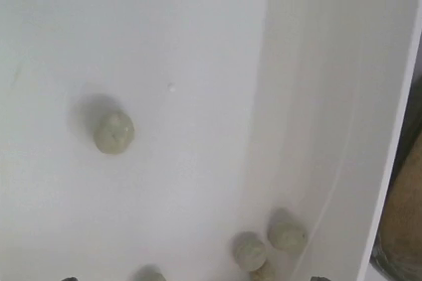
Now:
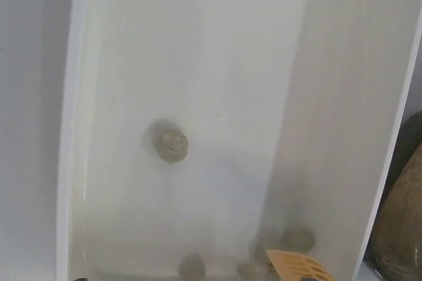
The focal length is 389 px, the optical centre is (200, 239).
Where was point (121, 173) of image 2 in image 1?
[42, 169]
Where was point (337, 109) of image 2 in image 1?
[326, 71]
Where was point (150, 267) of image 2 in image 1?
out of view
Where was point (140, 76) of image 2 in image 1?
[54, 37]
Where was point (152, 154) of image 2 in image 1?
[83, 142]
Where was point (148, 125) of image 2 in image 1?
[73, 103]
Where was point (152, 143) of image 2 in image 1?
[81, 127]
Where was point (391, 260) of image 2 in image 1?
[405, 259]
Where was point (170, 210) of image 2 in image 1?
[115, 213]
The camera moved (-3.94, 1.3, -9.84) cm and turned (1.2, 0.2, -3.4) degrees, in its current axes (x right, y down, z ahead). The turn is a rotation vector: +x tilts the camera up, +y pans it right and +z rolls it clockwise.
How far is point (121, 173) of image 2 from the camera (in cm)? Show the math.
In image 1: (42, 169)
Lens distortion: small
Corrected for the turn = (42, 169) rotated by (-1.2, -0.2, 3.4) degrees = (45, 168)
Shift in x = 45 - 121 = -76 px
Pixels from centre = 45 - 200 = -155 px
Depth = (focal length * move right - pixels from centre * move ahead) / shift = (389 * (-3.94) - (-155) * (-9.84)) / (-76) = (-1532.66 - 1525.2) / (-76) = -3057.86 / (-76) = 40.2 cm
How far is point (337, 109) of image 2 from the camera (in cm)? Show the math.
In image 1: (326, 71)
Lens distortion: small
Corrected for the turn = (326, 71) rotated by (-1.2, -0.2, 3.4) degrees = (333, 88)
Shift in y = 88 - 109 = -21 px
Pixels from centre = 88 - 239 = -151 px
Depth = (focal length * move down - pixels from centre * move ahead) / shift = (389 * 1.3 - (-151) * (-9.84)) / (-21) = (505.7 - 1485.84) / (-21) = -980.14 / (-21) = 46.7 cm
